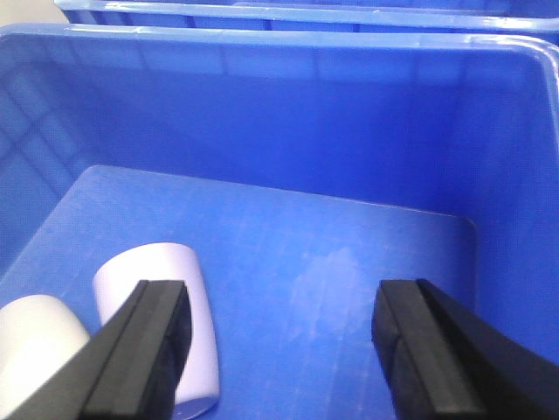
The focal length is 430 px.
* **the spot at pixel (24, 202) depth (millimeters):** 408
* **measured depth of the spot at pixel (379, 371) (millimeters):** 300
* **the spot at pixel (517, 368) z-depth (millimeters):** 73
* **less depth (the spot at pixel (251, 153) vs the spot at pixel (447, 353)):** spot at pixel (447, 353)
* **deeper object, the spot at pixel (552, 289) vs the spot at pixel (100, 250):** spot at pixel (100, 250)
